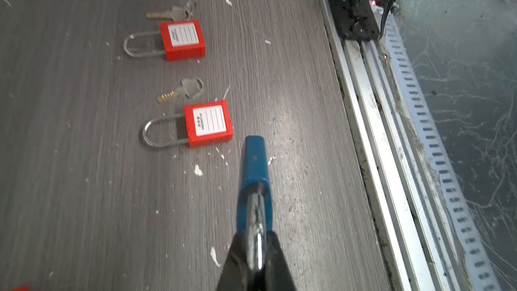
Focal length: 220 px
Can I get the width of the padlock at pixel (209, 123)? around 3.4cm
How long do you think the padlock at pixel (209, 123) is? around 9.2cm
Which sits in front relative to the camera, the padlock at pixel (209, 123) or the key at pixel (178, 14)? the padlock
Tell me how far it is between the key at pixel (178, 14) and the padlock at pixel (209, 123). around 15.3cm
